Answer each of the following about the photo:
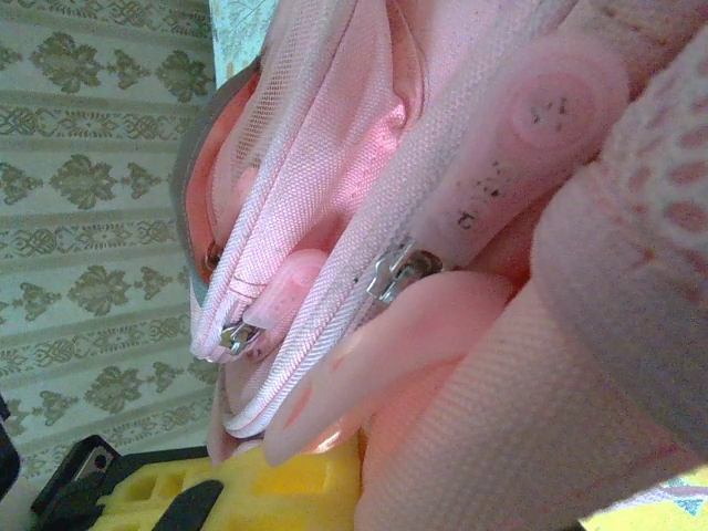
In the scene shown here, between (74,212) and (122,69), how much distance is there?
195 mm

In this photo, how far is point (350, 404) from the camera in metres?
0.066

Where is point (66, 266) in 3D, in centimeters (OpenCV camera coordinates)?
(-36.7, 0.1, 54.1)

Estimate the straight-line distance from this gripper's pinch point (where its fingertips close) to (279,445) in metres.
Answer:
0.026

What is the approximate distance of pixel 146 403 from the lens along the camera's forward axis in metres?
0.621

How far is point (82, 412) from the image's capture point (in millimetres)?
570

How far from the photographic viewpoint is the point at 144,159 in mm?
581

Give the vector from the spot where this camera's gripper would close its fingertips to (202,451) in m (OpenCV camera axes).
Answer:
(-0.061, 0.037, 0.074)

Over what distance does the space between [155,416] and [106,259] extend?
0.792 feet

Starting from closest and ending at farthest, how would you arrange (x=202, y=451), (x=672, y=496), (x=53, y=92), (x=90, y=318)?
(x=202, y=451)
(x=672, y=496)
(x=53, y=92)
(x=90, y=318)

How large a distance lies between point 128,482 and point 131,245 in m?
0.495

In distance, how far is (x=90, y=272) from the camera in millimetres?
558

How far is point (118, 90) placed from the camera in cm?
55.3

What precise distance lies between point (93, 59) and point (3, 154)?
0.513ft

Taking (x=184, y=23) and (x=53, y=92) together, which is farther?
(x=184, y=23)

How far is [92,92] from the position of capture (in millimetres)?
536

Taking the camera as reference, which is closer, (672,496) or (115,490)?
(115,490)

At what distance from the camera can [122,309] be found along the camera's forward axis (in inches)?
23.09

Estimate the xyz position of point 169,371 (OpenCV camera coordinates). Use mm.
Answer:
(-277, 157, 636)

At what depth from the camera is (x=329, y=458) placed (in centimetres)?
6.8

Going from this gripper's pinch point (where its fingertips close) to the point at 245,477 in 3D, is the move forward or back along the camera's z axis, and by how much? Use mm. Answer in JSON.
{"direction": "back", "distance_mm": 30}

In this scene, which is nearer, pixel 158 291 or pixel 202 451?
pixel 202 451

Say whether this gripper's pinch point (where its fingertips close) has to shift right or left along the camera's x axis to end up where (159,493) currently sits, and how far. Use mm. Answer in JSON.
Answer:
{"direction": "left", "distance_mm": 71}

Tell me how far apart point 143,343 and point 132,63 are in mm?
378

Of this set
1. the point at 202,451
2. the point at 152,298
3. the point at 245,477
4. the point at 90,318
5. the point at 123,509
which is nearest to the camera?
the point at 245,477

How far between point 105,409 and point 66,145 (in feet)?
1.154

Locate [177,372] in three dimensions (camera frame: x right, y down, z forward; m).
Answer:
(-0.269, 0.160, 0.643)
